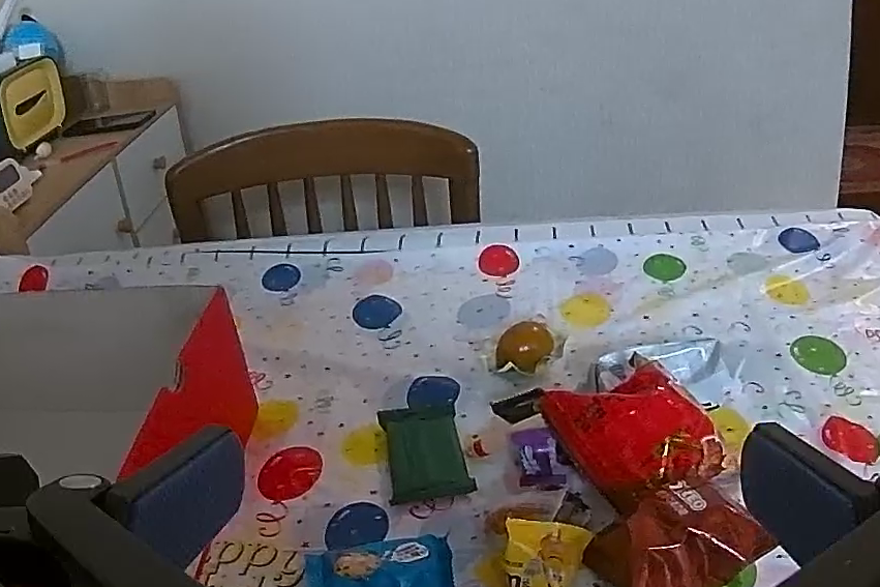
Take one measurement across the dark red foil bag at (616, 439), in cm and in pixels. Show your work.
Physical span ~ 8.1 cm
Edges: (570, 457), (701, 408)
Span in the image = sqrt((701 - 570)**2 + (457 - 408)**2) = 140 px
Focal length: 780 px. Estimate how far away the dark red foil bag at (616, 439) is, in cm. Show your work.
Distance from the camera = focal length * physical span / span in the image = 780 * 8.1 / 140 = 45.1 cm
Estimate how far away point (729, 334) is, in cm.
59.1
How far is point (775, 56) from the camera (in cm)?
134.9
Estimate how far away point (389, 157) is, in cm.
104.8
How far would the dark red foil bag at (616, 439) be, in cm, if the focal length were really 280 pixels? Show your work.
Distance from the camera = focal length * physical span / span in the image = 280 * 8.1 / 140 = 16.2 cm
